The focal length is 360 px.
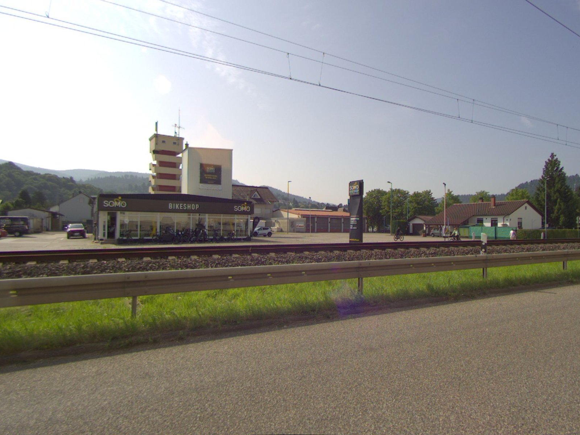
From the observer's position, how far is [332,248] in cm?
1280

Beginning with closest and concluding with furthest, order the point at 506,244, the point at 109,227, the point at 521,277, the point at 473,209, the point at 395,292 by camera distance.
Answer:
the point at 395,292
the point at 521,277
the point at 506,244
the point at 109,227
the point at 473,209

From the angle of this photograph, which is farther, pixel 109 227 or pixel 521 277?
pixel 109 227

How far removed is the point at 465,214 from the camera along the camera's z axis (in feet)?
190

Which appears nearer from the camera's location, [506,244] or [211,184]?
[506,244]

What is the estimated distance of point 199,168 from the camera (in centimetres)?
6128

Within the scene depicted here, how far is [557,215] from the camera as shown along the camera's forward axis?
57.5 m

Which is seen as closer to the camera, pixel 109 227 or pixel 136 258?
pixel 136 258

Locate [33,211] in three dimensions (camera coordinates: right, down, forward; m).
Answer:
(-52.17, -1.16, 73.40)

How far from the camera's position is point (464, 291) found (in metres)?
7.32

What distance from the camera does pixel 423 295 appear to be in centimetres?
689

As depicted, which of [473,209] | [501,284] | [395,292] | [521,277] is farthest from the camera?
[473,209]

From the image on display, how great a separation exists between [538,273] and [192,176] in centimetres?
5687

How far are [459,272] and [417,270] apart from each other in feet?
9.04

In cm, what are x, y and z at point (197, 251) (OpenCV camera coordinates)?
(-272, 95, 1055)

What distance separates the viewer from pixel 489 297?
7.21 meters

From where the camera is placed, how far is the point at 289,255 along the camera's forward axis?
11.0m

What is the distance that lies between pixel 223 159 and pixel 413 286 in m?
59.0

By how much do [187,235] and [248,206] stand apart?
795 centimetres

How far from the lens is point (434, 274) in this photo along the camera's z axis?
930cm

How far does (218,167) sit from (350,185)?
34.7 m

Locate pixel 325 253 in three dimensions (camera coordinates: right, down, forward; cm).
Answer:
(116, 112, 1163)

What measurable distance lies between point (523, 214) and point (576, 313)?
5898cm
